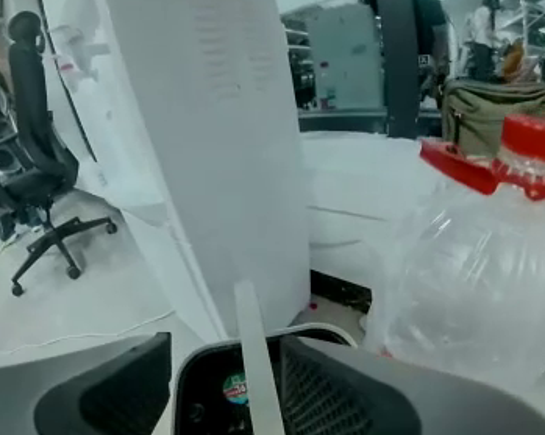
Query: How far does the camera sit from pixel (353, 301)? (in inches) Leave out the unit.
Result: 23.6
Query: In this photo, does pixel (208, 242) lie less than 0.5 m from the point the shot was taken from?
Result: yes
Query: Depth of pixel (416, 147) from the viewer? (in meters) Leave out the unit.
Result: 0.533
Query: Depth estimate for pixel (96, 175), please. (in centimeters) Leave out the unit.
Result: 135.5
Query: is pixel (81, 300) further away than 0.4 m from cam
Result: yes
